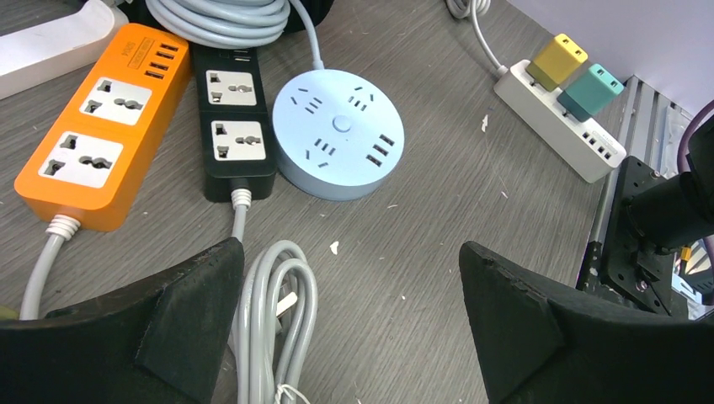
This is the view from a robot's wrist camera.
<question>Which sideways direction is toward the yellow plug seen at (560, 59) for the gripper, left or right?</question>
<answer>right</answer>
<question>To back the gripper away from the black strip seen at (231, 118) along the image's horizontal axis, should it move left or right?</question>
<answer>right</answer>
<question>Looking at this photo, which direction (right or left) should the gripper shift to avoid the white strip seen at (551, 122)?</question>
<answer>left</answer>
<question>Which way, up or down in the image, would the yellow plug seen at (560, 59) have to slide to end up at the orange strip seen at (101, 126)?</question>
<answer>down</answer>
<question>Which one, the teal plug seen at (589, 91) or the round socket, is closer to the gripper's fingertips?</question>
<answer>round socket</answer>
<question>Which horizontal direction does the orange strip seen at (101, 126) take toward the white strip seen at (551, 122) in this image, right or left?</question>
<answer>right</answer>
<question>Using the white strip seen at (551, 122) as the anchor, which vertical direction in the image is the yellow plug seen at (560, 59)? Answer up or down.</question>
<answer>up</answer>
